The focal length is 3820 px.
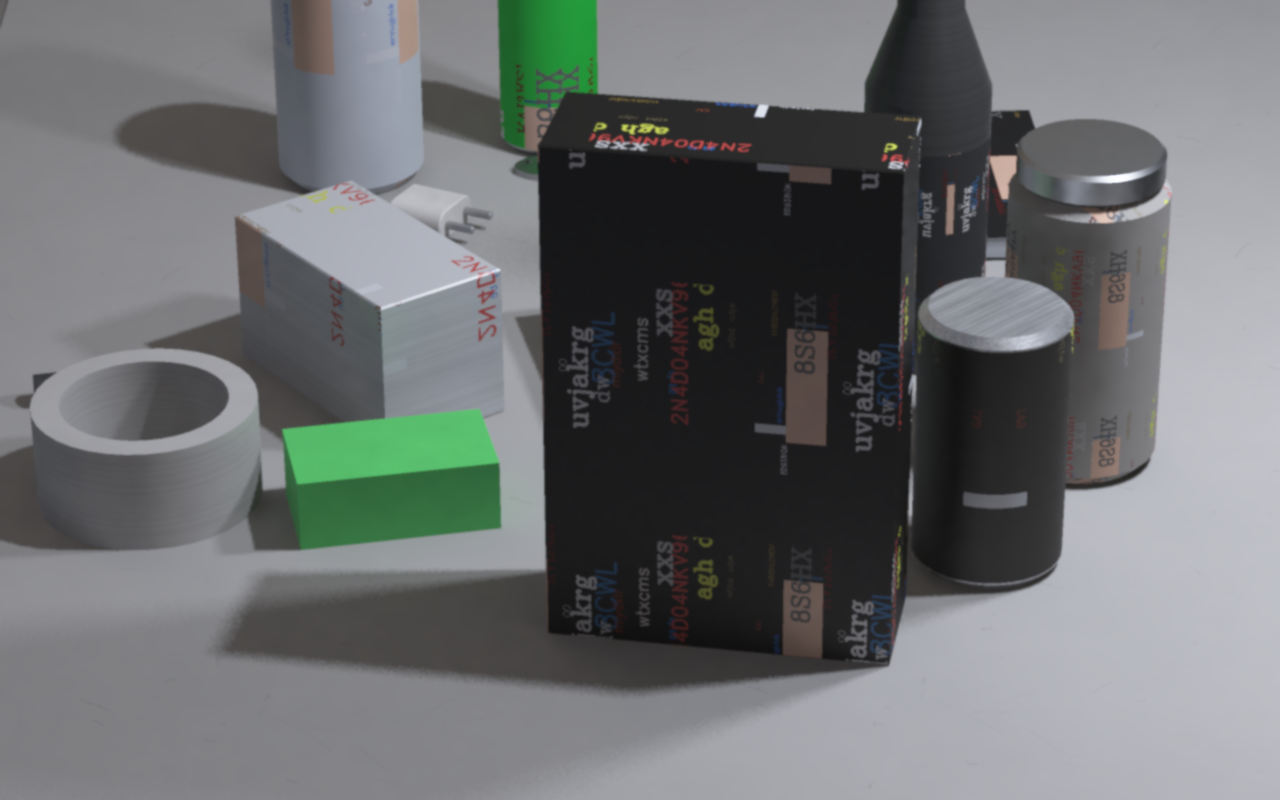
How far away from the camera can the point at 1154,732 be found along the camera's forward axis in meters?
1.552

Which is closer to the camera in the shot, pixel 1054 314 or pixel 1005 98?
pixel 1054 314

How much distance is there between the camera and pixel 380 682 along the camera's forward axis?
5.214 ft

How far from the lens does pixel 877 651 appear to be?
1.596 metres

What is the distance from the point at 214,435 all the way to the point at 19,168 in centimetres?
41.9

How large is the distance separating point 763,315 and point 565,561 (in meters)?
0.148

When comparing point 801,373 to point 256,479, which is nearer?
point 801,373

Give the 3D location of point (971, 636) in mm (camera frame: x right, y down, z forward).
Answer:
(141, 100, 1619)

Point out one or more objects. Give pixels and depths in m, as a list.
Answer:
- box [727,373]: 1.548 m

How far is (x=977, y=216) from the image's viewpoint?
180.3cm

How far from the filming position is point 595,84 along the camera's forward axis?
6.735 feet

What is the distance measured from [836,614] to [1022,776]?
0.377 feet

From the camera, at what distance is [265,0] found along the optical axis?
2257 millimetres

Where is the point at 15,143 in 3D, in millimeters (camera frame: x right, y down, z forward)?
(-340, -139, 2076)

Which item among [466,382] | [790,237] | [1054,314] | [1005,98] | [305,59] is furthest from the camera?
[1005,98]

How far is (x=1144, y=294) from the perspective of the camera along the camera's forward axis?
1.693m

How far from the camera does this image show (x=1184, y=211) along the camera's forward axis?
1.991m

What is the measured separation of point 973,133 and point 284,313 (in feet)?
1.100
